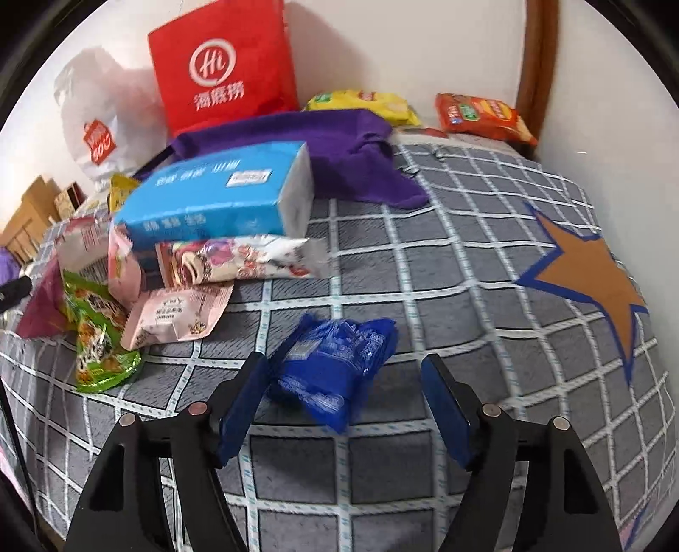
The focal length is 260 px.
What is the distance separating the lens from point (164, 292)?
0.476 feet

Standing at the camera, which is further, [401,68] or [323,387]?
[401,68]

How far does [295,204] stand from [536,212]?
23.1 cm

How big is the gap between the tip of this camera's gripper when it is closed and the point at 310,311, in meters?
0.038

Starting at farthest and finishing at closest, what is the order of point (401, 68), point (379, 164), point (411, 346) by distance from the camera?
point (401, 68), point (379, 164), point (411, 346)

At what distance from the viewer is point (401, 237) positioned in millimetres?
181

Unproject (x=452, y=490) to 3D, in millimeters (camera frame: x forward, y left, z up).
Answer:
(82, -47, -87)

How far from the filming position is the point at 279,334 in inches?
5.54

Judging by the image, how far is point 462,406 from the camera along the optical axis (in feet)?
0.235

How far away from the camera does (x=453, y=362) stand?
121 mm

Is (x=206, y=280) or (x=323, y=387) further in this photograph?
(x=206, y=280)

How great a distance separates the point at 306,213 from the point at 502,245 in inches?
6.00

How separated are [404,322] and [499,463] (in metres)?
0.098

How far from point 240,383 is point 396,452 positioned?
71mm

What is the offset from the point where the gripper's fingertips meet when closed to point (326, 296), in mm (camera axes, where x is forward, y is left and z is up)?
(26, 11, 32)

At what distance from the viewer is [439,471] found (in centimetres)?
8.8

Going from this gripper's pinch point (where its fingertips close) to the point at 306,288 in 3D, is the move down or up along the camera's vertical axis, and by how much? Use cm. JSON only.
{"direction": "up", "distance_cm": 3.7}

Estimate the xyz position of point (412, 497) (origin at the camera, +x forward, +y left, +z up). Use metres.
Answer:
(0.083, -0.029, -0.090)

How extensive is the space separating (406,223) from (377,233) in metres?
0.025

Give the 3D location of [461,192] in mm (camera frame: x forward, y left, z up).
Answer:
(219, -111, 92)

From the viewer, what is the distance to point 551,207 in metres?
0.214

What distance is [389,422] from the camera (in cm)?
10.3

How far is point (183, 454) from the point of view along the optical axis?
47mm

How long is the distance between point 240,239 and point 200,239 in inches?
1.25

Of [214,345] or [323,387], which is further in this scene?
[214,345]

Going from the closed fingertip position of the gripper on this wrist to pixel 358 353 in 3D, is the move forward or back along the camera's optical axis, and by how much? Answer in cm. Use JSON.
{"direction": "back", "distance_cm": 2.6}

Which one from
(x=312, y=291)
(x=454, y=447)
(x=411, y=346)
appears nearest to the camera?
(x=454, y=447)
